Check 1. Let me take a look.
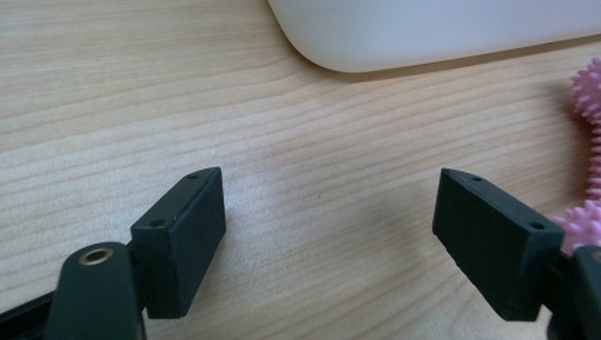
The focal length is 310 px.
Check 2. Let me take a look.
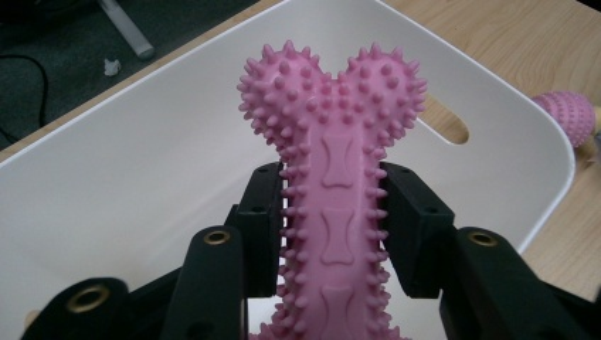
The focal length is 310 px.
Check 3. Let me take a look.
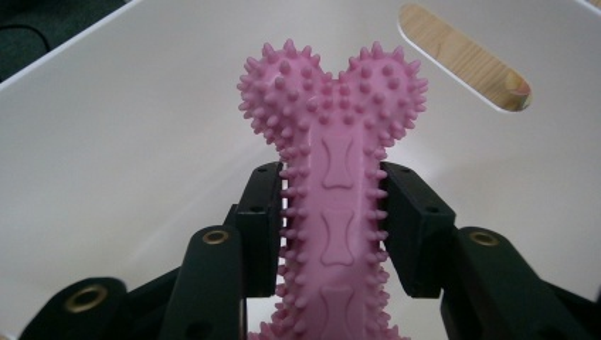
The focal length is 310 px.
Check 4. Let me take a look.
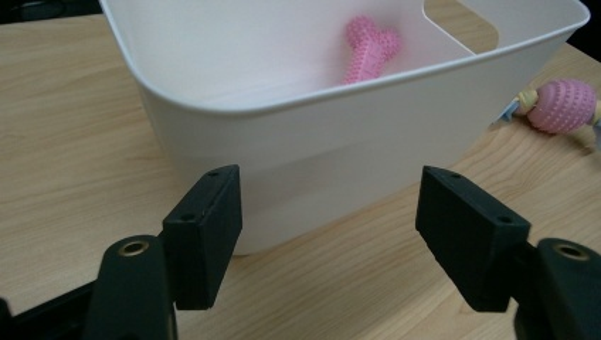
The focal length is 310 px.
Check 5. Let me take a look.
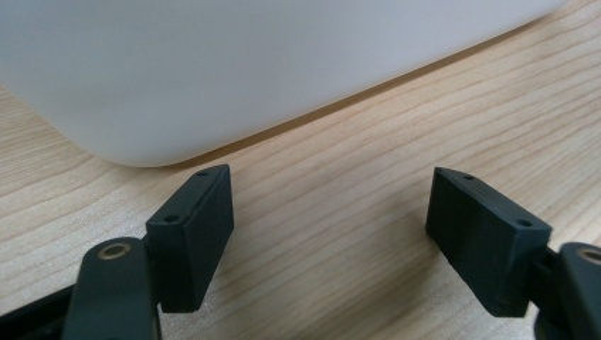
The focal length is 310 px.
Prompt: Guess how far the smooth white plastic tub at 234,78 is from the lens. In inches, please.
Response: Around 3.5 inches.

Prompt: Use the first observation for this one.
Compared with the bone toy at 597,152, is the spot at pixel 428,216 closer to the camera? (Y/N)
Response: Y

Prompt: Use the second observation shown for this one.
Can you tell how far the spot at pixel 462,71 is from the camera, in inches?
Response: Somewhere near 6.8 inches.

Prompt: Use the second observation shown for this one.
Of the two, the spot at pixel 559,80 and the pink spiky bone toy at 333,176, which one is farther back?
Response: The spot at pixel 559,80 is more distant.

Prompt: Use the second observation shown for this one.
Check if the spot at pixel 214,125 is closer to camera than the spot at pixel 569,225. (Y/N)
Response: Y

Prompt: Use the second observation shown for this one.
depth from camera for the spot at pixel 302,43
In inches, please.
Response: Somewhere near 8.8 inches.

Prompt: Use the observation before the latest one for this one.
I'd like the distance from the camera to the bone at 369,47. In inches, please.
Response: I'd estimate 11.8 inches.

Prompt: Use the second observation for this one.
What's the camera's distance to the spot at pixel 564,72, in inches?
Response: Looks like 13.8 inches.

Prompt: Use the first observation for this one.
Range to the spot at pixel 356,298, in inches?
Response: Roughly 4.1 inches from the viewpoint.

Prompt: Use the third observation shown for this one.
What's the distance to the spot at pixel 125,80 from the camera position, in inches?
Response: It's about 5.8 inches away.

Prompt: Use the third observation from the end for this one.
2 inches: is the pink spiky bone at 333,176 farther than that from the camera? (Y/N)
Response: Y

